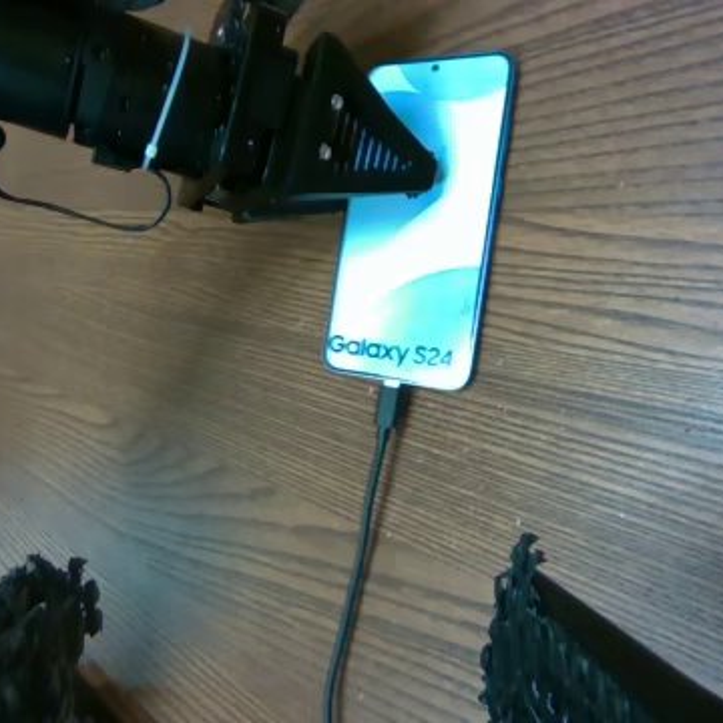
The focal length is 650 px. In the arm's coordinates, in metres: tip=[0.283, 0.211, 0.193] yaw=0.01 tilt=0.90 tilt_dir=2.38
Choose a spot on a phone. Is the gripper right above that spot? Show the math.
Phone: pixel (404, 328)
Going straight down, the gripper lands at: (656, 512)
Gap right in the image ~ -0.105 m
Gap up in the image ~ 0.083 m
Image right, in the arm's axes = (cos(yaw), sin(yaw)) = (cos(0.01), sin(0.01)) = (1.000, 0.010)
Image up, in the arm's axes = (-sin(yaw), cos(yaw)) = (-0.010, 1.000)
Move = gap right * image right + gap up * image up = -0.105 * (1.000, 0.010) + 0.083 * (-0.010, 1.000) = (-0.106, 0.082) m
Target = tip + move = (0.283, 0.211) + (-0.106, 0.082) = (0.177, 0.293) m
Length of the move = sqrt((-0.106)**2 + 0.082**2) = 0.134 m
Lined up (within 0.02 m)? 0.134 >= 0.02, so no
